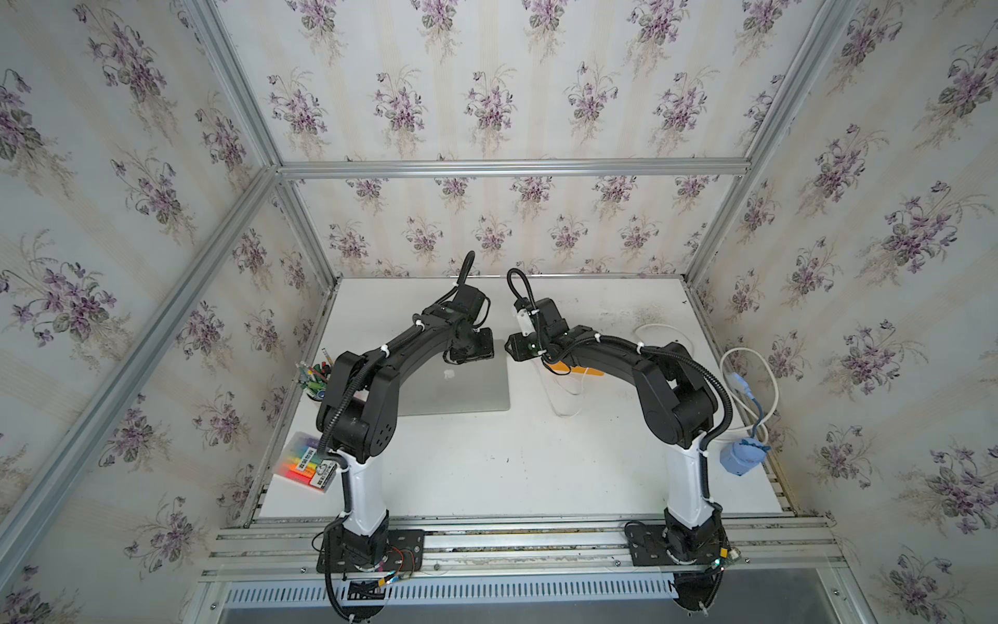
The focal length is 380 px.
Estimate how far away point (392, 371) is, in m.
0.517
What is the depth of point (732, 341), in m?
1.082
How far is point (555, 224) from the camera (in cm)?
113.6
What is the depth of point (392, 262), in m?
1.212
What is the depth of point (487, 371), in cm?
98.9
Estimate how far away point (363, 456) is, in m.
0.522
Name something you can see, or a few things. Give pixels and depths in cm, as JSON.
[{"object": "aluminium front rail", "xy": [764, 547], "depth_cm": 76.2}, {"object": "pink pen cup", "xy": [313, 378], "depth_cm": 85.4}, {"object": "blue cup", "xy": [738, 457], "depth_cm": 80.3}, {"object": "white power strip cord", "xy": [775, 395], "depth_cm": 90.8}]
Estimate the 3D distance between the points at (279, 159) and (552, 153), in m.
0.674
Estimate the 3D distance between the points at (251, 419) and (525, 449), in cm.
62.8
